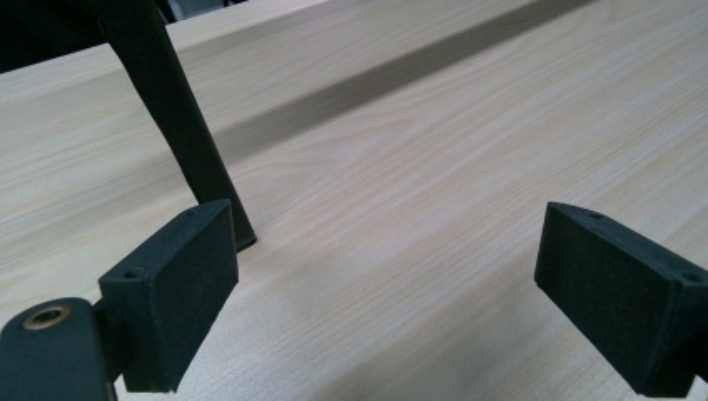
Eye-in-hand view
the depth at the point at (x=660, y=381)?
63 mm.
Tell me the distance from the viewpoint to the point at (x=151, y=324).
66 mm.
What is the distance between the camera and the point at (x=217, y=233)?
89 mm.
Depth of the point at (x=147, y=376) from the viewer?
68 mm.
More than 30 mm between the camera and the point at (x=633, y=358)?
Yes.
